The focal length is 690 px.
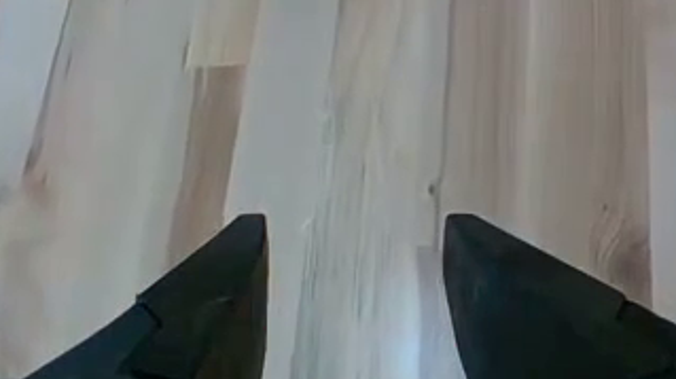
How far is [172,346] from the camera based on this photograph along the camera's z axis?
65 millimetres

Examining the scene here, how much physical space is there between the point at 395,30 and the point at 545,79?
0.070 m

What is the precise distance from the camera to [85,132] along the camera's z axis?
0.358 m

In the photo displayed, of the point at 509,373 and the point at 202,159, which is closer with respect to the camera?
the point at 509,373

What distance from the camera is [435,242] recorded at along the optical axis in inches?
10.90

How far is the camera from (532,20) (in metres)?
0.287

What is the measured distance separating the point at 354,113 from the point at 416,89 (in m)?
0.029

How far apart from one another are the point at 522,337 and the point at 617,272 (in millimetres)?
187

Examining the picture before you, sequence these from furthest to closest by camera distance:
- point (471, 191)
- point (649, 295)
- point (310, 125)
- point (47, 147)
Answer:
point (47, 147)
point (310, 125)
point (471, 191)
point (649, 295)

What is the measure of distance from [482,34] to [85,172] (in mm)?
209

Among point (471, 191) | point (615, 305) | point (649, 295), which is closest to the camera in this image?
point (615, 305)

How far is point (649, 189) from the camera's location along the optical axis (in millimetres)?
255

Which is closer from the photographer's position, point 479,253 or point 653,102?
point 479,253

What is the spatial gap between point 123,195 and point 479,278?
0.276m

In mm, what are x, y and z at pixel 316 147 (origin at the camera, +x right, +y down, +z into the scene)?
(-10, -19, 307)

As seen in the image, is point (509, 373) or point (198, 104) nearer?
point (509, 373)

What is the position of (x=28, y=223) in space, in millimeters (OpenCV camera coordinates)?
(-164, 18, 355)

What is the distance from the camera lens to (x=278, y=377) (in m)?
0.284

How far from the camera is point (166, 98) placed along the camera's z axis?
345 mm

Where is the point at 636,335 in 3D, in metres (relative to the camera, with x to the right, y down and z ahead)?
(0.029, 0.014, 0.070)

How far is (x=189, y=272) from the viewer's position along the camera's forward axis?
0.083 meters

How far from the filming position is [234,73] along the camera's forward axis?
1.095 feet

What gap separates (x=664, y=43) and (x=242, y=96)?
0.598 feet
